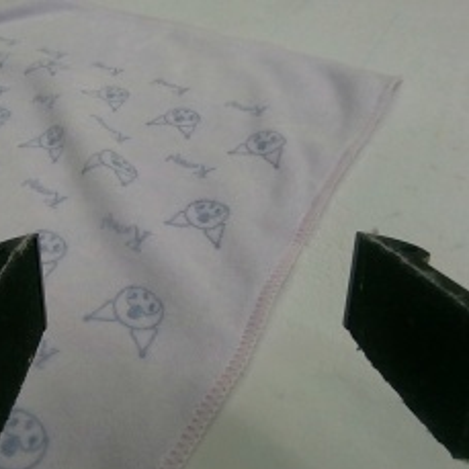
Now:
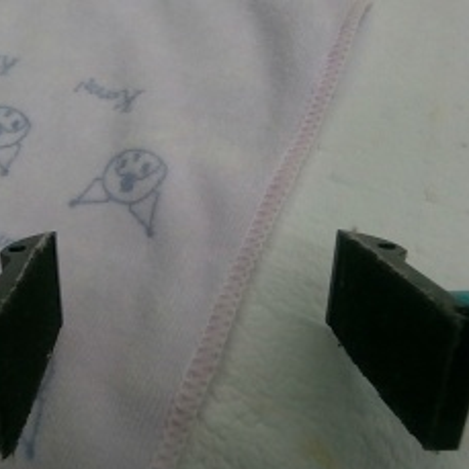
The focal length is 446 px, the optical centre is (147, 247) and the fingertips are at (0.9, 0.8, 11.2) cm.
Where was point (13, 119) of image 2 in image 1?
[189, 114]
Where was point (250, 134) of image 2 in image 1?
[331, 131]
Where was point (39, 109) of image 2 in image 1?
[205, 111]
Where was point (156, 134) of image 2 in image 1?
[278, 125]
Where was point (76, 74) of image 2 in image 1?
[225, 98]
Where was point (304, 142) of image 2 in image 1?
[361, 137]
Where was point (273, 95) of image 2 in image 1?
[343, 115]
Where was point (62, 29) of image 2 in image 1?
[214, 76]
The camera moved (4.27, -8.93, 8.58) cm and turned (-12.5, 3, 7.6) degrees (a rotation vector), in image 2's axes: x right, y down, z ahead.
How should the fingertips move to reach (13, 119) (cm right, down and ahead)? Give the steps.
Same point in image 1: (189, 114)
Lens distortion: small
Without the rotation = (189, 114) rotated by (12.5, -3, -7.6) degrees = (142, -4)
Disparity in x = 142 - 13 = 129 px
Pixels from centre = 142 - 147 = -5 px
Depth = (focal length · move right - pixels from centre · move ahead) / disparity = (446 · 4.27 - (-5) · 8.58) / 129 = (1904.42 - (-42.9)) / 129 = 1947.32 / 129 = 15.1 cm
Right of the camera = (x - centre x) · depth / focal length = (13 - 147) · 15.1 / 446 = -4.5 cm
Down from the camera = (y - centre y) · depth / focal length = (119 - 247) · 15.1 / 446 = -4.3 cm
From the fingertips = (right, down, depth) - fingertips = (-4.5, -4.3, 15.1) - (0.9, 0.8, 11.2) = (-5.4, -5.1, 3.9) cm
Between the fingers? no
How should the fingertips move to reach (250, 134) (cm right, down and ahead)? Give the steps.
Same point in image 1: (331, 131)
Lens distortion: small
Without the rotation = (331, 131) rotated by (12.5, -3, -7.6) degrees = (295, -2)
Disparity in y = -2 - 134 = -136 px
Pixels from centre = -2 - 247 = -249 px
Depth = (focal length · move down - pixels from centre · move ahead) / disparity = (446 · (-8.93) - (-249) · 8.58) / (-136) = (-3982.78 - (-2136.42)) / (-136) = -1846.36 / (-136) = 13.6 cm
Right of the camera = (x - centre x) · depth / focal length = (250 - 147) · 13.6 / 446 = 3.1 cm
Down from the camera = (y - centre y) · depth / focal length = (134 - 247) · 13.6 / 446 = -3.4 cm
From the fingertips = (right, down, depth) - fingertips = (3.1, -3.4, 13.6) - (0.9, 0.8, 11.2) = (2.2, -4.2, 2.4) cm
Between the fingers? no
